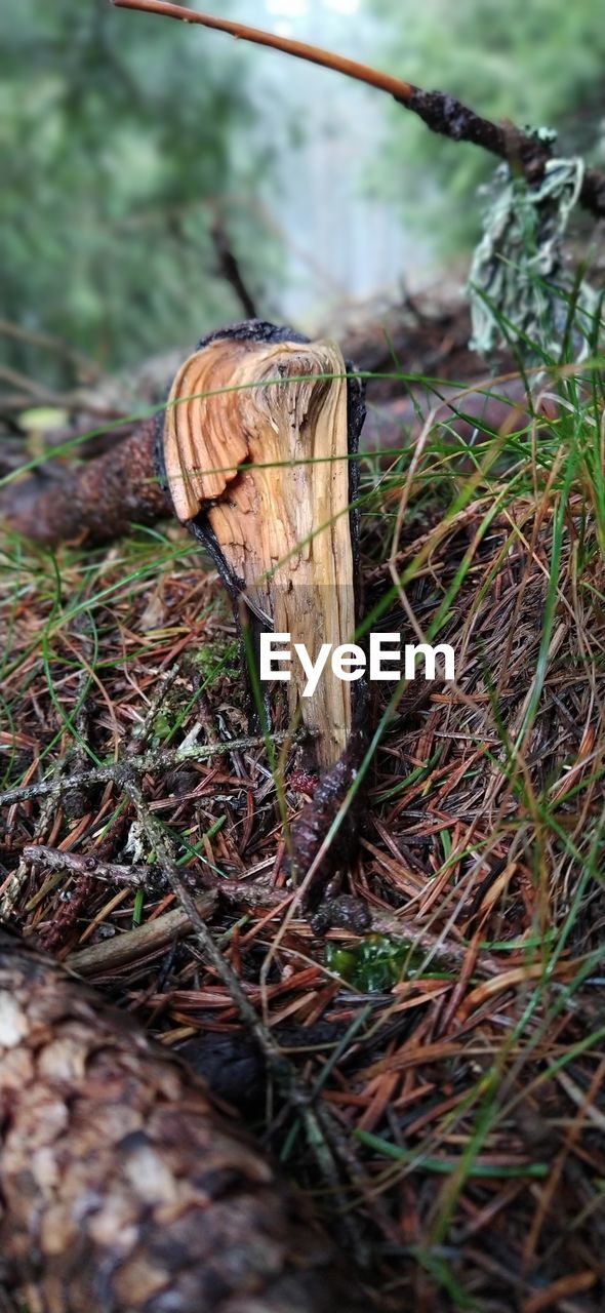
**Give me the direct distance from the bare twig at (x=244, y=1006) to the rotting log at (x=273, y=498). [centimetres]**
14.1 cm

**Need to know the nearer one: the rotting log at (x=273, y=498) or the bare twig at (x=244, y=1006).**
The bare twig

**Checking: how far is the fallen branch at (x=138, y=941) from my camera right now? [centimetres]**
25.4 cm

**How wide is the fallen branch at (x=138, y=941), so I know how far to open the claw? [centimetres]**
0.8 cm

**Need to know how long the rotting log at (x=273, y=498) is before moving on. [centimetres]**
13.1 cm

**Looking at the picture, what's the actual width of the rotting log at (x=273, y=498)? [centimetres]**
5.3 cm

